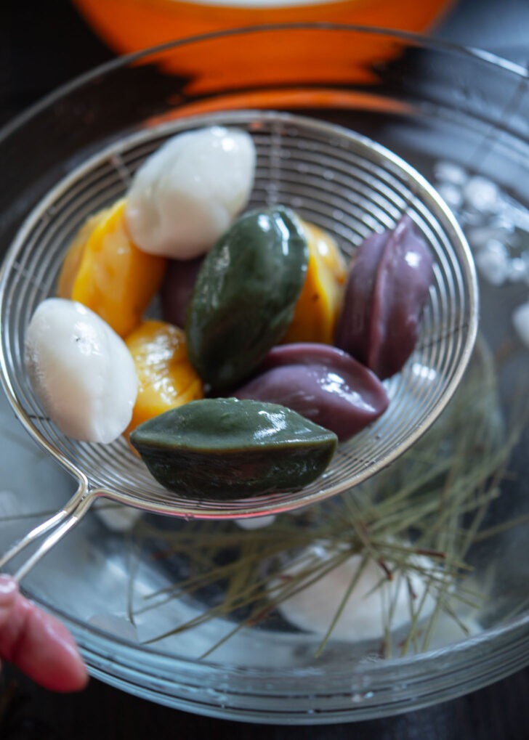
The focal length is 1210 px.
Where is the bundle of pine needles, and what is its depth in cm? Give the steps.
Position in the image: (357, 526)
Edges: (132, 618), (523, 425)
Span in pixels = sqrt((523 - 132)^2 + (618 - 425)^2) = 436 px
Real span ≈ 13.5 cm
Distance from the camera = focal length * real span / span in pixels = 1210 * 13.5 / 436 = 37.5 cm
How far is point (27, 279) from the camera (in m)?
0.388
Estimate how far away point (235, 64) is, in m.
0.437
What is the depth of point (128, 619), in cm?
34.9
